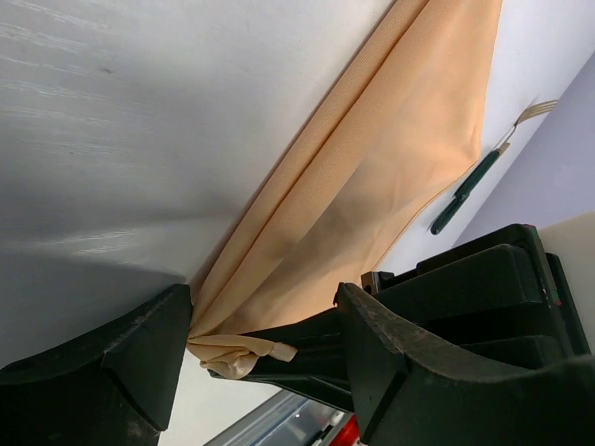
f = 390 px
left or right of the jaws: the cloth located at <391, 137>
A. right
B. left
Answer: A. right
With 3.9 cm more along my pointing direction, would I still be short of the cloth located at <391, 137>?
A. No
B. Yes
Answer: B. Yes
